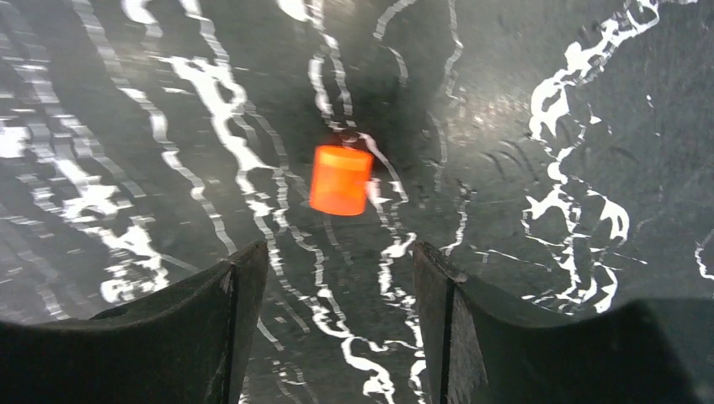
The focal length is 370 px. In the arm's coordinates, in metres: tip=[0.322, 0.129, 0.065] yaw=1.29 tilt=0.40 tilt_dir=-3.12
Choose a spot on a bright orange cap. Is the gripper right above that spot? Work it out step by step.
Bright orange cap: at (343, 164)
Going straight down, the gripper lands at: (350, 204)
Offset right in the image ≈ -0.003 m
Offset up in the image ≈ 0.021 m
Image right, in the arm's axes = (cos(yaw), sin(yaw)) = (cos(1.29), sin(1.29)) = (0.277, 0.961)
Image up, in the arm's axes = (-sin(yaw), cos(yaw)) = (-0.961, 0.277)
Move = offset right · image right + offset up · image up = -0.003 · (0.277, 0.961) + 0.021 · (-0.961, 0.277) = (-0.021, 0.003) m
New position = tip + move = (0.322, 0.129) + (-0.021, 0.003) = (0.301, 0.132) m
Length of the move = √((-0.021)² + 0.003²) = 0.021 m
Lined up (within 0.02 m)? 0.021 ≥ 0.02, so no
